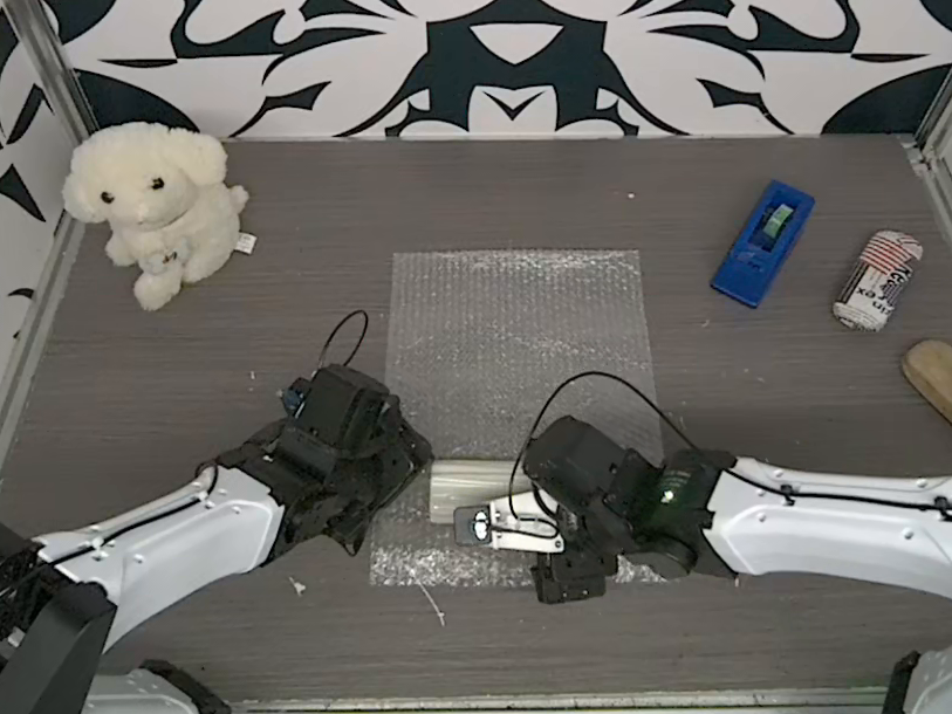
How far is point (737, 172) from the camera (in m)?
1.22
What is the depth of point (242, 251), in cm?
111.1
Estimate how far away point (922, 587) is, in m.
0.50
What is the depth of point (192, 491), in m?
0.59
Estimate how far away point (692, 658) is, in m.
0.82
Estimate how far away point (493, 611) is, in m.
0.84
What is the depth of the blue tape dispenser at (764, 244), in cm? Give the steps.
Actual size ~ 15.5 cm
Endpoints: (732, 299), (797, 190)
Apparent size = sqrt((797 - 732)**2 + (299 - 190)**2) = 127 px
Focal length ~ 890 px
Distance from the camera = focal length * actual size / apparent size = 890 * 15.5 / 127 = 108.6 cm
